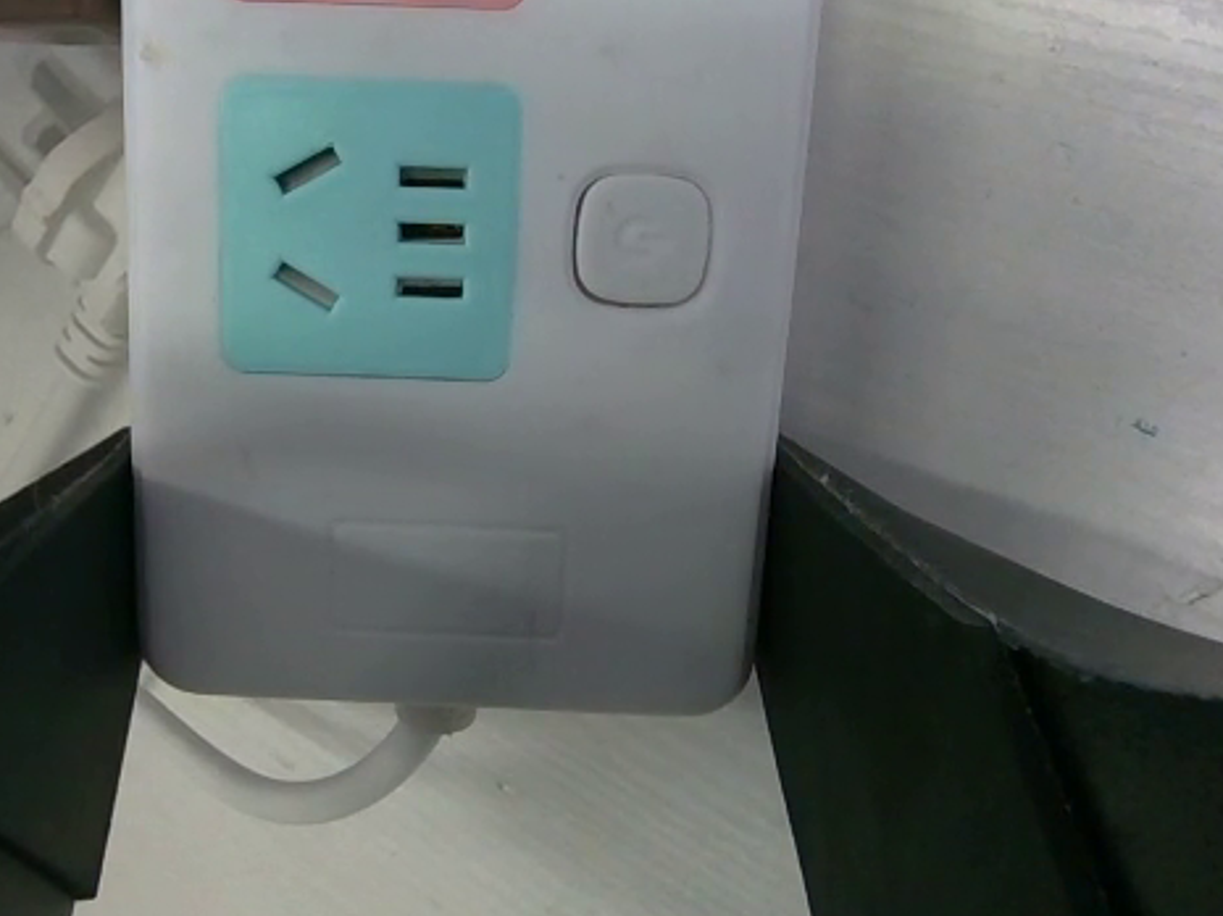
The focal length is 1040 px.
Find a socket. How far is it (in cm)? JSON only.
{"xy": [366, 193], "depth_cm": 11.7}
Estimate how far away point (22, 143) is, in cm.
21.1
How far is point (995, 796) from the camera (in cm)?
7.6
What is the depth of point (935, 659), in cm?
8.5
